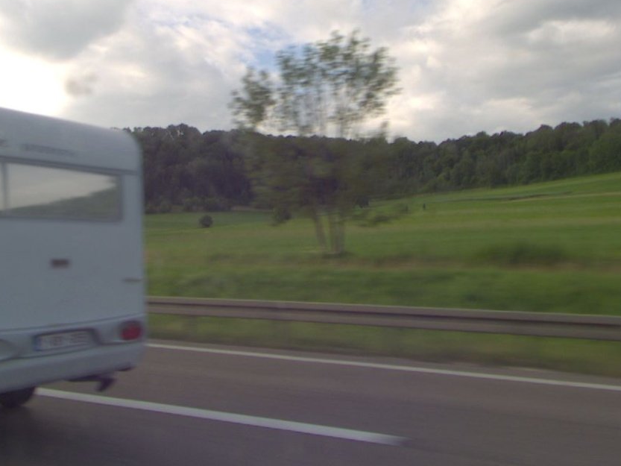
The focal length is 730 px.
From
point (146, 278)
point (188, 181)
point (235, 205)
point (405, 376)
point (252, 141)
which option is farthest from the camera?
point (252, 141)

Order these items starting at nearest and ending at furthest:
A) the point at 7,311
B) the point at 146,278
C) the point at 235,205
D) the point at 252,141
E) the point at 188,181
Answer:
the point at 7,311
the point at 146,278
the point at 188,181
the point at 235,205
the point at 252,141

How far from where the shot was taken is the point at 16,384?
13.7ft

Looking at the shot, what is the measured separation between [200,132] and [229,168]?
0.44 m

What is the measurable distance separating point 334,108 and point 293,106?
1850 mm

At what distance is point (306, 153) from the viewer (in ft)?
105

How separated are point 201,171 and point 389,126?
2678cm

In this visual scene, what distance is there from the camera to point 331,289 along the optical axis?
62.0 ft

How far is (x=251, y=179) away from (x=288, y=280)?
584 inches

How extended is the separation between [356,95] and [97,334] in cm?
2944

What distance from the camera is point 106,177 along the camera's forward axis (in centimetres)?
467

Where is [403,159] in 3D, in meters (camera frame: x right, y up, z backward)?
(3.82, 2.96, -30.88)

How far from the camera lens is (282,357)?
35.6ft

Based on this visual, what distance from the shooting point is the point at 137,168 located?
4.77 meters

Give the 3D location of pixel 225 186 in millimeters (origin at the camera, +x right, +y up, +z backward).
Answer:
(-684, 357, -5825)

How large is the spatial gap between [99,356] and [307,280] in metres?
15.4

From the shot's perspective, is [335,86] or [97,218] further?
[335,86]

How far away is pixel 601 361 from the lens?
10911 mm

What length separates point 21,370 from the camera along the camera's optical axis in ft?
13.7

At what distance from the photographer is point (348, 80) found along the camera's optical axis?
97.2ft

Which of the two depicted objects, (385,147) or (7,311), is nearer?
(7,311)

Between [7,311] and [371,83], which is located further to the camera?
[371,83]

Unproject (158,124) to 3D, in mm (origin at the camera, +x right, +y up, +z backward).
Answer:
(-1072, 732, -5077)
